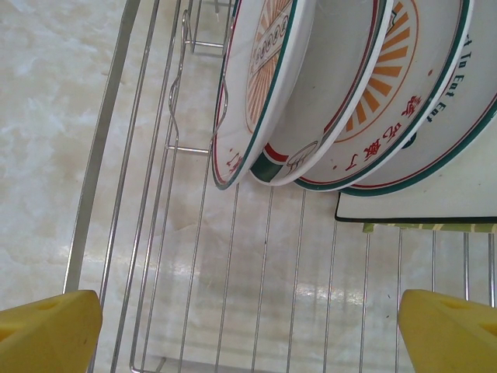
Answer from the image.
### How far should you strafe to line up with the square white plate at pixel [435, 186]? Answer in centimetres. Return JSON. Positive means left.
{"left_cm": -12.3}

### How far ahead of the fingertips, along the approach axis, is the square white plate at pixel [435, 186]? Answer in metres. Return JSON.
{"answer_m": 0.112}

